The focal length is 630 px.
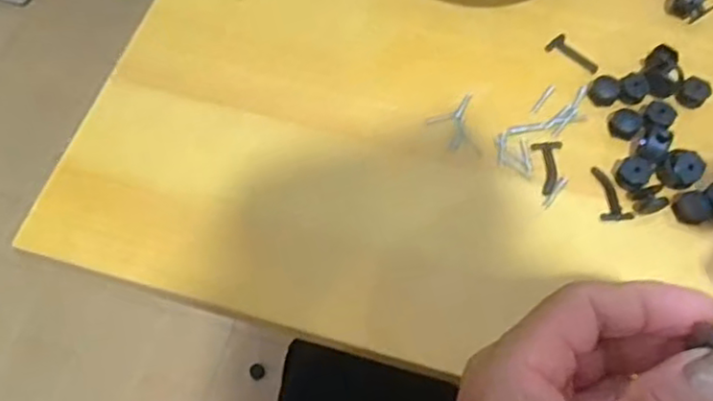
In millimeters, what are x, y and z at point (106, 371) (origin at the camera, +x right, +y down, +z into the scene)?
(-305, 208, 767)

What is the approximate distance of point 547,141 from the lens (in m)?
0.295

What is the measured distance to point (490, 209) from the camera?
28.1cm

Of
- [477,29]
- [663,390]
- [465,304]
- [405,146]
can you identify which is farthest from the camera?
[477,29]

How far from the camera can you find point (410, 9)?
13.21 inches

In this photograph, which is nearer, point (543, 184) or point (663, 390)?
point (663, 390)

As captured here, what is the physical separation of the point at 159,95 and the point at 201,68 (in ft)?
0.080

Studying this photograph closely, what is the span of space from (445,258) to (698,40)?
18.7 cm

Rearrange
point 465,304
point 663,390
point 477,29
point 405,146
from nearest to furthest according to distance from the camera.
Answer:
point 663,390 < point 465,304 < point 405,146 < point 477,29

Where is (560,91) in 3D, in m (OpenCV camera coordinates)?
(0.100, -0.053, 0.309)

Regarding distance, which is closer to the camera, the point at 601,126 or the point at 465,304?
the point at 465,304

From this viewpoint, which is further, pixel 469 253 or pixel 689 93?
pixel 689 93

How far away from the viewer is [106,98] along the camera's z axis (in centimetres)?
30.2

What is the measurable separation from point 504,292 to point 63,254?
0.189m

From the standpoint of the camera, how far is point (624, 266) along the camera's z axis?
270 mm

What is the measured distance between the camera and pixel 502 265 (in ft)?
0.887

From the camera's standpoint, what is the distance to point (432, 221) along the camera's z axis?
0.278 metres

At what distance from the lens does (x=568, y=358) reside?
7.60 inches

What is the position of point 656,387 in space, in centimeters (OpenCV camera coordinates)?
(8.7, 5.4, 18.4)

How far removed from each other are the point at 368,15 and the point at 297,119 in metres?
0.075

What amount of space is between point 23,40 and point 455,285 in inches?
34.89

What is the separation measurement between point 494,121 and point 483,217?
0.169 ft

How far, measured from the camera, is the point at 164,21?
0.322 metres
